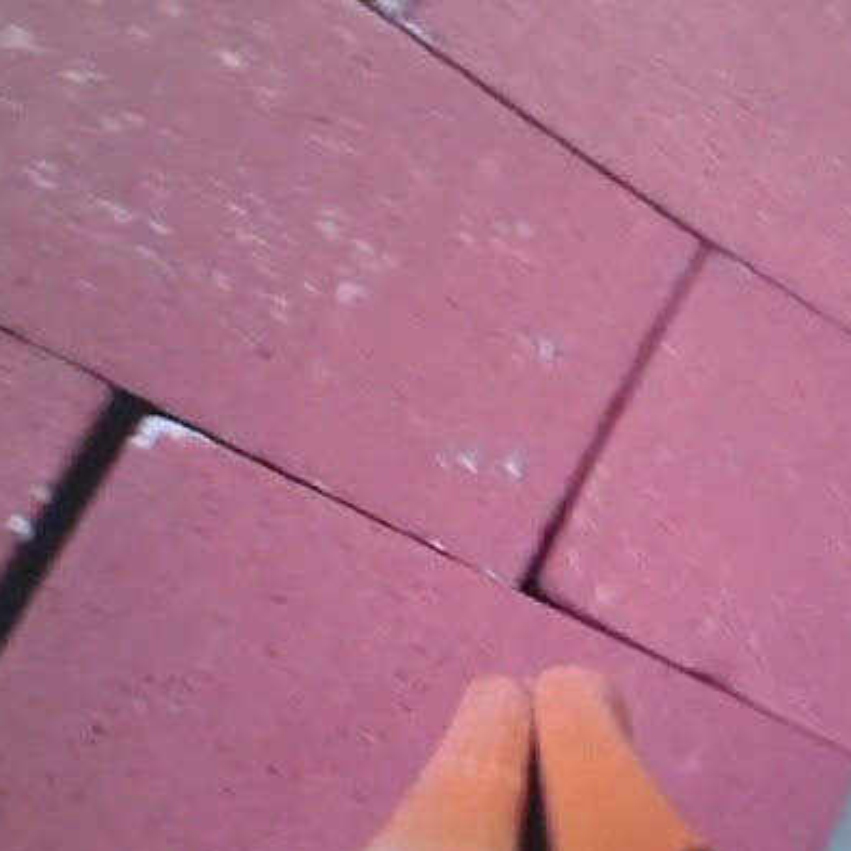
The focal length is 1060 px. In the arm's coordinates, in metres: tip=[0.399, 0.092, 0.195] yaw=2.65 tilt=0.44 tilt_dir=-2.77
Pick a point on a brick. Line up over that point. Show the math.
Brick: pixel (793, 523)
Spot straight below the gripper: (348, 576)
Error right in the image ≈ 0.128 m
Error up in the image ≈ 0.014 m
Image right, in the arm's axes = (cos(yaw), sin(yaw)) = (cos(2.65), sin(2.65)) = (-0.882, 0.472)
Image up, in the arm's axes = (-sin(yaw), cos(yaw)) = (-0.472, -0.882)
Move = error right * image right + error up * image up = 0.128 * (-0.882, 0.472) + 0.014 * (-0.472, -0.882) = (-0.120, 0.048) m
Target = tip + move = (0.399, 0.092) + (-0.120, 0.048) = (0.279, 0.140) m
Distance to move = sqrt((-0.120)^2 + 0.048^2) = 0.129 m
Lined up already (within 0.02 m)? 0.129 >= 0.02, so no
